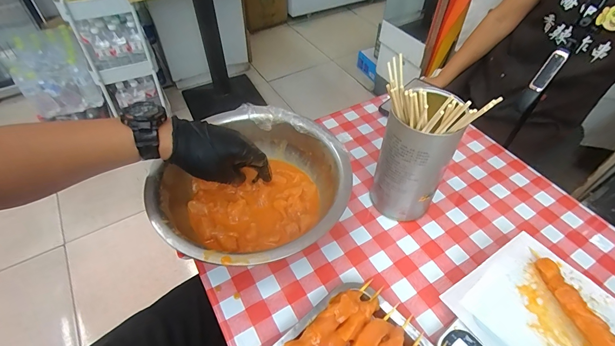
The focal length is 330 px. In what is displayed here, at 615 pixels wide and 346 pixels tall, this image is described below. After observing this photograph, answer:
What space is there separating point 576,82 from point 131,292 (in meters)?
1.61

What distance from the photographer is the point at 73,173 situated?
1.320 feet

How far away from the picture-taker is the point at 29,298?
4.330 ft

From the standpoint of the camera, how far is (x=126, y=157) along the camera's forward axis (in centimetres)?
40.6

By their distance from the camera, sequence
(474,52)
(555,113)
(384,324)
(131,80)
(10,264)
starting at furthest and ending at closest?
1. (131,80)
2. (10,264)
3. (474,52)
4. (555,113)
5. (384,324)

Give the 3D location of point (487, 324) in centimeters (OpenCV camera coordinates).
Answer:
(20.9, 17.6, 38.5)

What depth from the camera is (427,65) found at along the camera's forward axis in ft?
4.70

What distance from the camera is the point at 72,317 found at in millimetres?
1257

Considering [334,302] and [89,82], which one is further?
[89,82]

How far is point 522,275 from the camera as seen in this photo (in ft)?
1.37

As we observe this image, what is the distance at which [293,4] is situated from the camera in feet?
7.56

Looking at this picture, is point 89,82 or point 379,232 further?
point 89,82

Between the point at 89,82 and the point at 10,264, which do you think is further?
the point at 89,82

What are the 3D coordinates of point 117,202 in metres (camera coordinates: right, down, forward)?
(-0.841, 0.130, 1.465)

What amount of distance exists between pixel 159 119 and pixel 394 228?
36.2 centimetres

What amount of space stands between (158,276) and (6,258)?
715 millimetres

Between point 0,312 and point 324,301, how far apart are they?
153.0cm

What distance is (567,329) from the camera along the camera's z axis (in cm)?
37.9

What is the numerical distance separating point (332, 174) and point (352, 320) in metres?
0.20

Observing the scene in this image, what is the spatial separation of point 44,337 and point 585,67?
1.91 meters

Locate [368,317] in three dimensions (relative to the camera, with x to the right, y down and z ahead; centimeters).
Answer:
(7.3, 17.3, 39.8)

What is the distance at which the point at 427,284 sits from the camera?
17.86 inches

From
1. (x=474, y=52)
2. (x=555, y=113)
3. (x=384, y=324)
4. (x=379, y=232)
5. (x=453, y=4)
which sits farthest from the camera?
(x=453, y=4)
